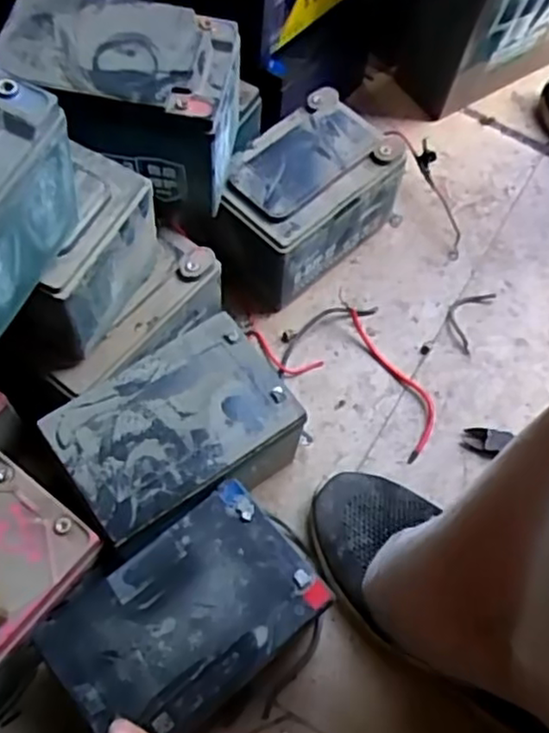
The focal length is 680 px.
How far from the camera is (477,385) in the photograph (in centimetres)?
58.2

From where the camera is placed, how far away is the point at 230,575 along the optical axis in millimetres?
404

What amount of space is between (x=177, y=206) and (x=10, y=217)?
213 mm

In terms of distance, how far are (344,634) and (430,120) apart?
0.517 metres

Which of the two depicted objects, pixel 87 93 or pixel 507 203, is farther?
pixel 507 203

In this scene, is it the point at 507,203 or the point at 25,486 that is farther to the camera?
the point at 507,203

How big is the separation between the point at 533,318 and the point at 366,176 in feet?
0.660

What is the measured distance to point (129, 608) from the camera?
39.2cm

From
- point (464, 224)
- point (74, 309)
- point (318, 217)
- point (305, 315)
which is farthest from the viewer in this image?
point (464, 224)

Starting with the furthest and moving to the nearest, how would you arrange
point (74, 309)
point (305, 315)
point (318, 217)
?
1. point (305, 315)
2. point (318, 217)
3. point (74, 309)

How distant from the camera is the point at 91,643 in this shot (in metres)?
0.383

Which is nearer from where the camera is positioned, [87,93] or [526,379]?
[87,93]

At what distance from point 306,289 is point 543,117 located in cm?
34.3

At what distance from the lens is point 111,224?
1.344ft

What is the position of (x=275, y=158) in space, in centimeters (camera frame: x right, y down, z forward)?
(0.1, -16.5, 55.2)

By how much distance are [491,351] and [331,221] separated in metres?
0.183

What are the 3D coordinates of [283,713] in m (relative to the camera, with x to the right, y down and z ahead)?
(0.006, 0.237, 0.458)

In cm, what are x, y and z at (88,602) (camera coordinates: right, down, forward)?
(-10.8, 13.7, 39.3)

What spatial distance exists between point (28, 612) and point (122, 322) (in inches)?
7.79

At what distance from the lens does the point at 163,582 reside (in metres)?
0.400

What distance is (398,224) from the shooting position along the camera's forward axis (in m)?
0.651

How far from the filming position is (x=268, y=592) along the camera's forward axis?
40.0cm

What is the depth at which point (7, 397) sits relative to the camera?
1.555 feet
